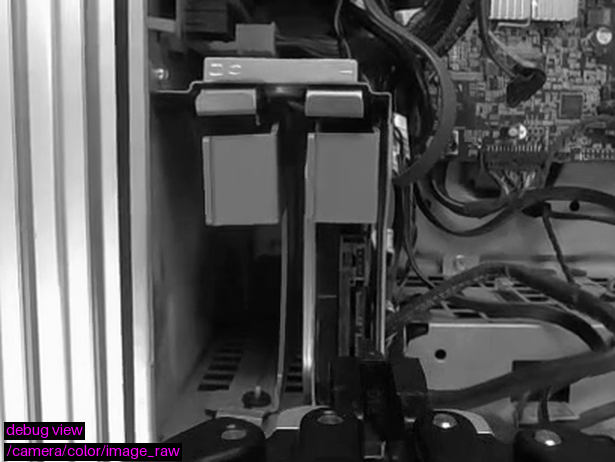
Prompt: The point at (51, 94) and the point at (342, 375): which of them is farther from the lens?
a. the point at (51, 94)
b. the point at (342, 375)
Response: a

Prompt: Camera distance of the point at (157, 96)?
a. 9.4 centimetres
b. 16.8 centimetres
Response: b

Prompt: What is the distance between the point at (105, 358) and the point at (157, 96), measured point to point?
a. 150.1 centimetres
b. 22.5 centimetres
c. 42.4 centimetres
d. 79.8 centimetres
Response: b

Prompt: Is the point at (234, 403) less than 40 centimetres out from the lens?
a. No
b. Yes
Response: b

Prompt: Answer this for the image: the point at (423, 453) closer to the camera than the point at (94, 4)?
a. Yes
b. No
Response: a

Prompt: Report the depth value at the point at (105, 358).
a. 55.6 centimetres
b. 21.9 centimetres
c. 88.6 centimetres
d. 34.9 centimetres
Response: d

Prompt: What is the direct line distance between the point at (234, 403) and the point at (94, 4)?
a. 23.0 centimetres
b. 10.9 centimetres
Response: a

